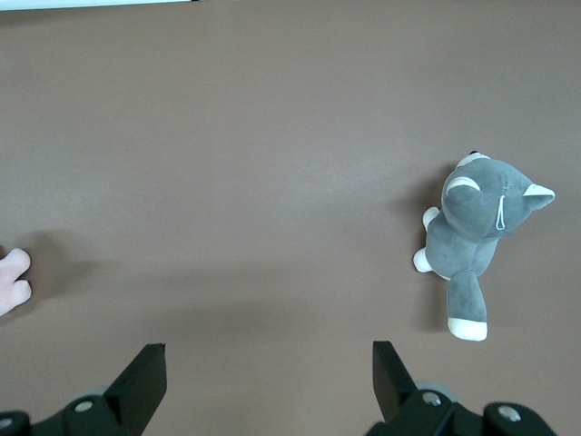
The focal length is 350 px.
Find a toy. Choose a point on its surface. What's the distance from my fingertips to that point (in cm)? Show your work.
Where the fingertips would meet: at (269, 347), depth ≈ 16.4 cm
Toy: at (14, 292), depth ≈ 58.3 cm
Ahead = object depth - fingertip depth = 58.3 - 16.4 = 41.9 cm
Right of the fingertips ≈ -45.4 cm
Down from the fingertips ≈ 6.3 cm
Distance = sqrt(ahead^2 + right^2 + down^2) = sqrt(41.9^2 + (-45.4)^2 + 6.3^2) = 62.1 cm
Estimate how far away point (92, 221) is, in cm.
60.9
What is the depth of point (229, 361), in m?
0.611
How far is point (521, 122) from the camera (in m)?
0.598
